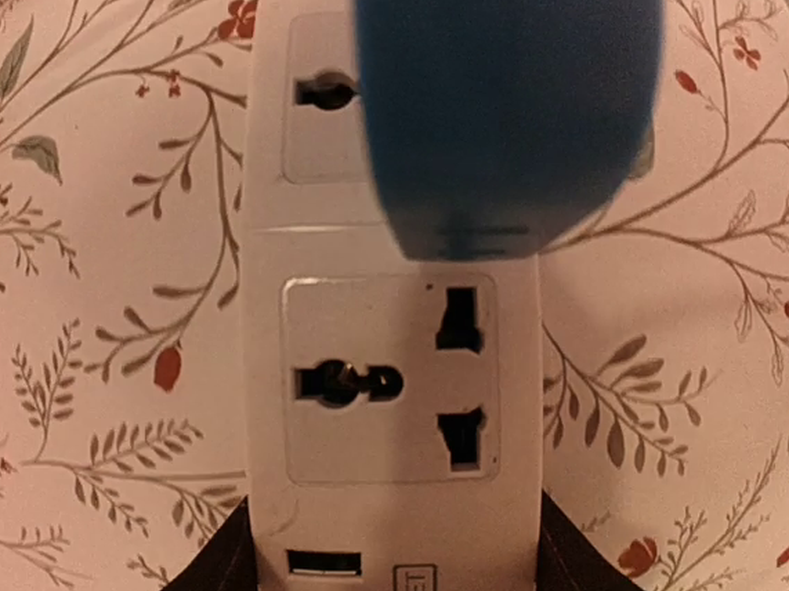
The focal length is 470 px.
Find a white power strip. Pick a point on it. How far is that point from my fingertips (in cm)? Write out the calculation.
Where the fingertips would meet: at (395, 504), depth ≈ 9.3 cm
White power strip: at (393, 367), depth ≈ 7.2 cm
Forward = object depth - fingertip depth = 7.2 - 9.3 = -2.1 cm
Right of the fingertips ≈ -0.1 cm
Down from the fingertips ≈ -3.6 cm
Distance = √(forward² + right² + down²) = √((-2.1)² + (-0.1)² + (-3.6)²) = 4.2 cm
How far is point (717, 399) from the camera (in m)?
0.10
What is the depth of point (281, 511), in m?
0.07
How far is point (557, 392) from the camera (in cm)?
9.9
